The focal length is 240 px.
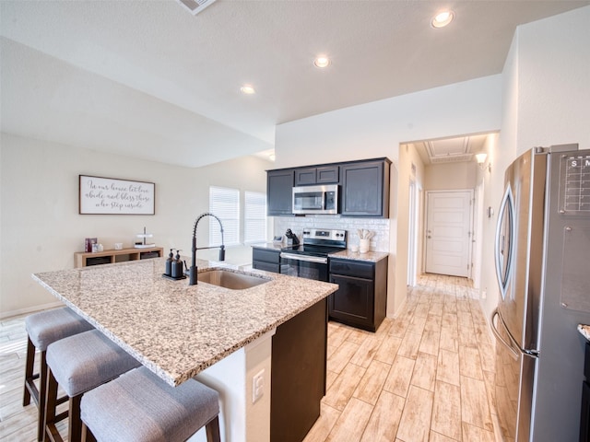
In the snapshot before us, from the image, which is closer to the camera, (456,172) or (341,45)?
(341,45)

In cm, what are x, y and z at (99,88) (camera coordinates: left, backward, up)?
(222, -277, 150)

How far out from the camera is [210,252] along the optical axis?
228 inches

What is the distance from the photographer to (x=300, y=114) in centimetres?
379

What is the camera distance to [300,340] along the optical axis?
55.4 inches

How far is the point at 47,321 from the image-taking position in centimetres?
162

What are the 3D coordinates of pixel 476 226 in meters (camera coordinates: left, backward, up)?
(-3.75, -5.05, -0.12)

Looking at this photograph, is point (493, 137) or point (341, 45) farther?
point (493, 137)

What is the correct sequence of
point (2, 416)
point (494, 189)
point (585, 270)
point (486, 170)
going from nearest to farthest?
1. point (585, 270)
2. point (2, 416)
3. point (494, 189)
4. point (486, 170)

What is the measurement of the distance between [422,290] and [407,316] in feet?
4.84

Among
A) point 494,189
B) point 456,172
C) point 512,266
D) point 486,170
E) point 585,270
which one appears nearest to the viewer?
point 585,270

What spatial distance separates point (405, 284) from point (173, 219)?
4568 millimetres

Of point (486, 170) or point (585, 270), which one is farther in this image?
point (486, 170)

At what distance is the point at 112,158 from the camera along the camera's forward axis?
4.17 m

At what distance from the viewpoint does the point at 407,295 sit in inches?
171

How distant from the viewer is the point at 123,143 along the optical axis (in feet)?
12.8

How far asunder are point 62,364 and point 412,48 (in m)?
3.33

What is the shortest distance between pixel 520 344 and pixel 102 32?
354 cm

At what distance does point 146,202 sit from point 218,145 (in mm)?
1738

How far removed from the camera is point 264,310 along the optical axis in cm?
117

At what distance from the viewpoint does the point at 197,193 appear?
5516 mm

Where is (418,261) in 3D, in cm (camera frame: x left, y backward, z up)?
(-272, -539, -91)

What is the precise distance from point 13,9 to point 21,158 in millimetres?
2347
